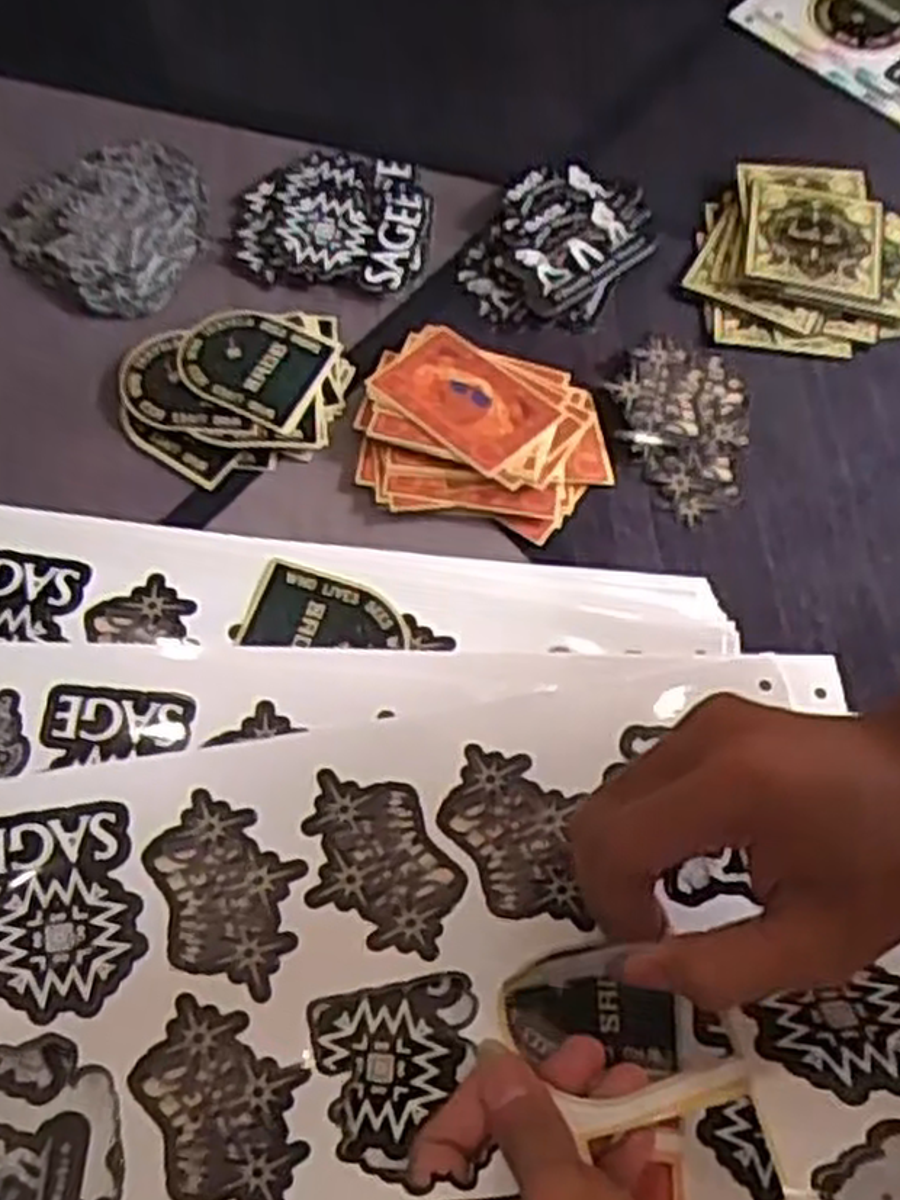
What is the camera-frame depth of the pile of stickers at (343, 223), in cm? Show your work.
Opposite edges: (231, 222), (432, 222)
Physical span across the line of sight ~ 10.3 cm
Apparent span = 432 - 231 = 201 px
Focal length ~ 1080 px
Distance = focal length * physical span / apparent span = 1080 * 10.3 / 201 = 55.3 cm
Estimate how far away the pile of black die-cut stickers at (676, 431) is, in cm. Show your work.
Opposite edges: (679, 344), (679, 521)
Physical span across the line of sight ~ 8.3 cm
Apparent span = 521 - 344 = 177 px
Distance = focal length * physical span / apparent span = 1080 * 8.3 / 177 = 50.6 cm
